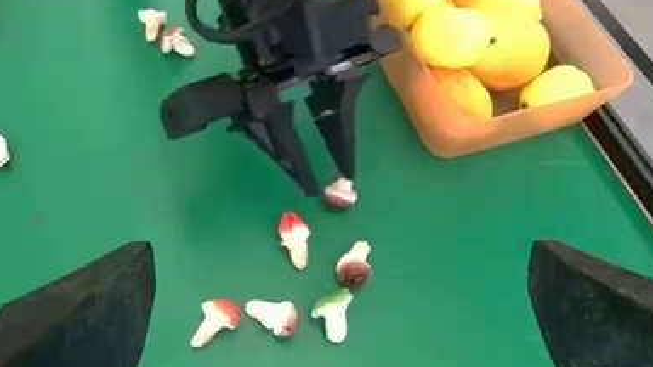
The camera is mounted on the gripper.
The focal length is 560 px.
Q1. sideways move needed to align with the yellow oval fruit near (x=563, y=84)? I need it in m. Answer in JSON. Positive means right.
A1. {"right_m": 0.224}

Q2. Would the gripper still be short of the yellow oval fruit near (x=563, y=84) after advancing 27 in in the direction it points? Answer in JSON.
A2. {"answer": false}

